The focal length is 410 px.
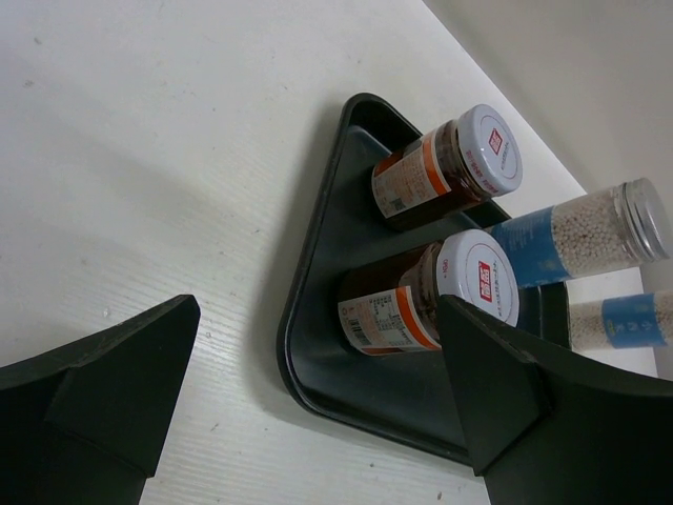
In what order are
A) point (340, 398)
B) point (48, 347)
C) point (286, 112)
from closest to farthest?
point (48, 347) → point (340, 398) → point (286, 112)

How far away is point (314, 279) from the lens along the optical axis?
0.264 meters

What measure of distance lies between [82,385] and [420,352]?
0.858 ft

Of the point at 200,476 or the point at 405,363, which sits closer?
the point at 200,476

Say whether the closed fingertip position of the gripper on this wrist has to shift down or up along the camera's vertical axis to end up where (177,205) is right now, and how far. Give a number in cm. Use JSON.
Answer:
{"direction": "up", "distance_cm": 4.5}

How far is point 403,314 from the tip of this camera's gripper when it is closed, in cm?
8.5

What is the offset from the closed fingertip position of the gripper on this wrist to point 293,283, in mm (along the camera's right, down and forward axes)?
(-15, -3, 78)

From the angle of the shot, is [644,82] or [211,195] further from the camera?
[644,82]

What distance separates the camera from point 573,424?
66mm

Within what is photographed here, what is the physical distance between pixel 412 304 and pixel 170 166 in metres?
0.149

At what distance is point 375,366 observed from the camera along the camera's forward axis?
27.9 cm

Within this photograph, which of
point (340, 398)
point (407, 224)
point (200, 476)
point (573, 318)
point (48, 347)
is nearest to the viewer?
point (48, 347)

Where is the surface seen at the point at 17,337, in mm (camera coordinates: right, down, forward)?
(-124, 31, 162)

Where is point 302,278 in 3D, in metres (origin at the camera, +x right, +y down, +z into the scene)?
(-0.015, 0.011, 0.229)

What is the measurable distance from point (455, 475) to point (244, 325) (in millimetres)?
205

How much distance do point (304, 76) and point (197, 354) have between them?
0.708 feet

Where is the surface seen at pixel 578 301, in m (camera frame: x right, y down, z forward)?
(0.332, 0.057, 0.540)

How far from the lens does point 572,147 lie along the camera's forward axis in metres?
0.631

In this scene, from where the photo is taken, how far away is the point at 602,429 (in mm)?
59

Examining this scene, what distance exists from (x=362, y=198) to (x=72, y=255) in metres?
0.197

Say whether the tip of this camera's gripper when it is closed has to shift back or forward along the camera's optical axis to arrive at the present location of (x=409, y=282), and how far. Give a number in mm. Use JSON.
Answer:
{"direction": "forward", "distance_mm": 69}

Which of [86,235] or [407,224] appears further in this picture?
[407,224]

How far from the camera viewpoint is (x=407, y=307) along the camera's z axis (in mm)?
218

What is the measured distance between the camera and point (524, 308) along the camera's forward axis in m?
0.436

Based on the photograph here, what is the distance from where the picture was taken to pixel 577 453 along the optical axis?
65 millimetres

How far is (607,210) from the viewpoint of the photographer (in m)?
0.271

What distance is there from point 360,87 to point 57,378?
1.075 ft
